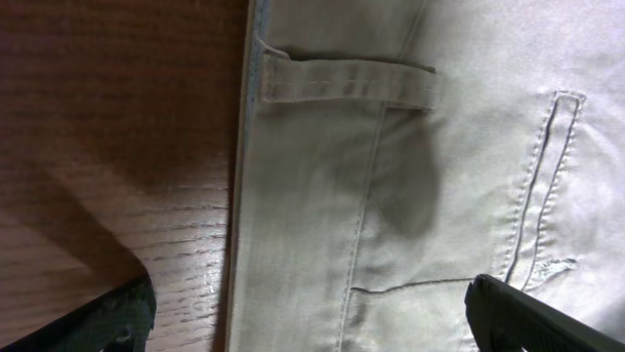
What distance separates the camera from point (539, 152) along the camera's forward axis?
127 millimetres

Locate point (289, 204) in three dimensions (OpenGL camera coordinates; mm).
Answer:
(-7, -9, -102)

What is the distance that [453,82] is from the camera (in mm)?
107

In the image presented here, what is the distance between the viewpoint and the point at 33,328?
0.088m

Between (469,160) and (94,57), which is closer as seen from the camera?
(94,57)

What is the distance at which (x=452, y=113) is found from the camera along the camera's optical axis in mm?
110

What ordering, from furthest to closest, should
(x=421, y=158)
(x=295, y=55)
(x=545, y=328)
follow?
(x=421, y=158) > (x=295, y=55) > (x=545, y=328)

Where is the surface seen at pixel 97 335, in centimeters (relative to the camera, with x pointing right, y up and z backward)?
(-4.6, -3.4, -7.0)

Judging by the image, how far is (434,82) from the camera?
105mm

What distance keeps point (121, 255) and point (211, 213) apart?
0.087 ft

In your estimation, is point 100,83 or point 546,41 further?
point 546,41

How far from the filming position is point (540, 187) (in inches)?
5.20

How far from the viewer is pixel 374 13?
0.093m

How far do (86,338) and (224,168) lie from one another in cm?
5.0

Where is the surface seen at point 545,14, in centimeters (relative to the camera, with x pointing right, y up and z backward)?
(7.7, 5.3, -11.0)

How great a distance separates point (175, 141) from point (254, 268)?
4.6 cm

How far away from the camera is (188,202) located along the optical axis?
9.4 cm

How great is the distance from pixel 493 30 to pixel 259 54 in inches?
2.97

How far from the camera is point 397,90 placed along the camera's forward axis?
10.1 cm

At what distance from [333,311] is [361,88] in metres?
0.076

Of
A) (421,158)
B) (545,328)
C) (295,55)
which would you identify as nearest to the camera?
(545,328)

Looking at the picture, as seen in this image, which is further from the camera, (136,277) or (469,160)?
(469,160)

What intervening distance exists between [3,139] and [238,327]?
0.269 ft
